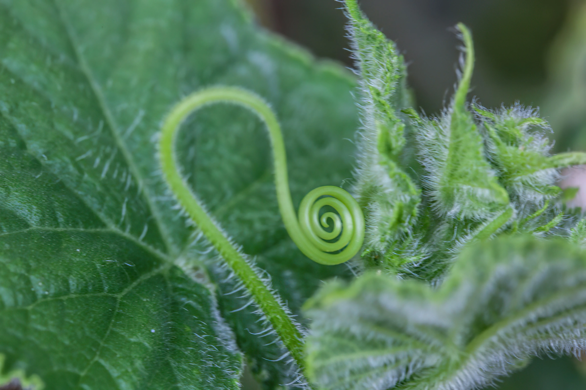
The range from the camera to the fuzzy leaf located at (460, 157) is 3 inches.
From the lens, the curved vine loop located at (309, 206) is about 3 inches away.
